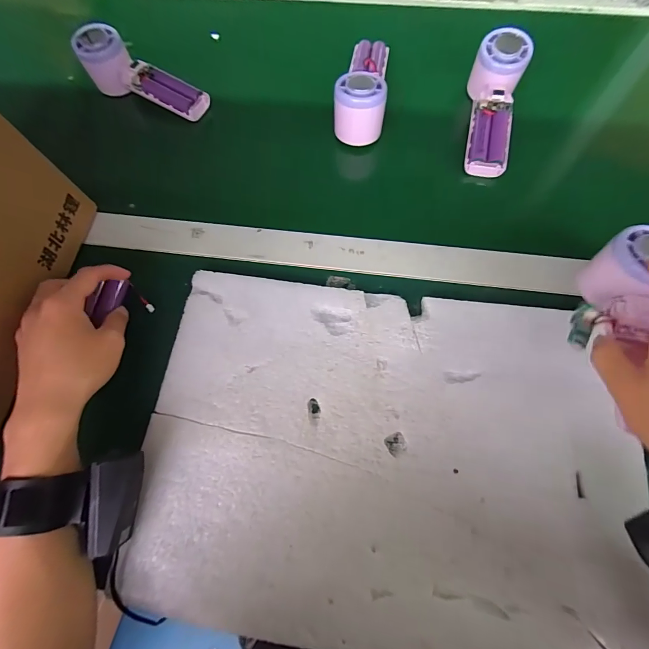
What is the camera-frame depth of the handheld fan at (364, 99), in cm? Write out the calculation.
Edges: (363, 39), (357, 146)
Actual size across the line of sight: about 12.9 cm
Size in the image = sqrt((363 - 357)^2 + (146 - 39)^2) = 107 px
Focal length: about 350 px
Distance = focal length * actual size / size in the image = 350 * 12.9 / 107 = 42.2 cm
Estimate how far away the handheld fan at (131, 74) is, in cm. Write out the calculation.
Edges: (74, 33), (199, 120)
Actual size across the line of sight: about 19.3 cm
Size in the image = sqrt((199 - 74)^2 + (120 - 33)^2) = 152 px
Distance = focal length * actual size / size in the image = 350 * 19.3 / 152 = 44.4 cm
